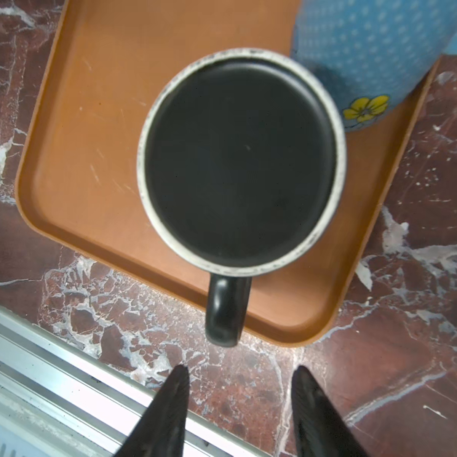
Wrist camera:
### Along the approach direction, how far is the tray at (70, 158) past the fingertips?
About 15.7 centimetres, forward only.

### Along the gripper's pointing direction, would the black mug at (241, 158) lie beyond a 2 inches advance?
no

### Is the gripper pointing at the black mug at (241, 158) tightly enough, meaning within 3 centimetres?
no

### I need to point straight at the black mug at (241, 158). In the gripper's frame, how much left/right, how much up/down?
It's 0.3 centimetres to the right and 6.6 centimetres up in the gripper's frame.

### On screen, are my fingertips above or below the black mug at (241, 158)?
The fingertips appear below the black mug at (241, 158) in the shot.

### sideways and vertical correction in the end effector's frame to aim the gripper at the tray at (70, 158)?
To center the tray at (70, 158) on the tool axis, the gripper moves 13.6 centimetres to the left and 4.1 centimetres up.

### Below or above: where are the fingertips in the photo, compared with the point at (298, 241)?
The fingertips appear below the point at (298, 241) in the photo.

